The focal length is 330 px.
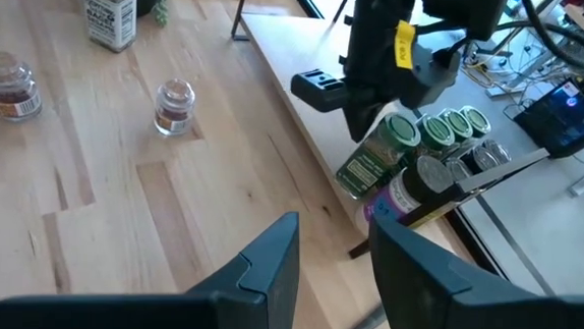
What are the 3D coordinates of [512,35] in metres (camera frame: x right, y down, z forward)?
(2.194, -1.287, 3.168)

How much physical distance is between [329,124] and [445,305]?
1.333 ft

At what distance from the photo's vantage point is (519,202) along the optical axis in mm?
2082

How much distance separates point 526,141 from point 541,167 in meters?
0.260

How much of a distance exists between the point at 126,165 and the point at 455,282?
0.366 m

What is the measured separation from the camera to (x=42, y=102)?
0.364 m

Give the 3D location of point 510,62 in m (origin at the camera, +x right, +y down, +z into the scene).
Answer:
(2.199, -1.025, 3.204)

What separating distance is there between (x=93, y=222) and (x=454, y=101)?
8.744ft

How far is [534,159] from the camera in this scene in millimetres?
352

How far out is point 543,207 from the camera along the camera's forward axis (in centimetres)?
216.6

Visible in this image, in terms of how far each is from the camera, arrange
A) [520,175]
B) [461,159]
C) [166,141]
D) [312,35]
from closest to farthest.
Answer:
[461,159], [166,141], [312,35], [520,175]

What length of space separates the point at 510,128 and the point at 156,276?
303.1 centimetres

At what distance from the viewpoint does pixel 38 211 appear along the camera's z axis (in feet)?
0.999

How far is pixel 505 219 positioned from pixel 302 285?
79.82 inches

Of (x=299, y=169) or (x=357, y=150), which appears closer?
(x=357, y=150)

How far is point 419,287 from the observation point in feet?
0.222

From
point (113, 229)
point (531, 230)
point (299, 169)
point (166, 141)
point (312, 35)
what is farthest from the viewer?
point (531, 230)

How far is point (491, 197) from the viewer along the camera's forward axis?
6.523 feet

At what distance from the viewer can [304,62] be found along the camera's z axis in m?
0.514

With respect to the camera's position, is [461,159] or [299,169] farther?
[299,169]

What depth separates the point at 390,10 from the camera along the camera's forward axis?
0.959 feet

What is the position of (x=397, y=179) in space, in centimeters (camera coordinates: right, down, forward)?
(10.5, 1.5, 32.3)
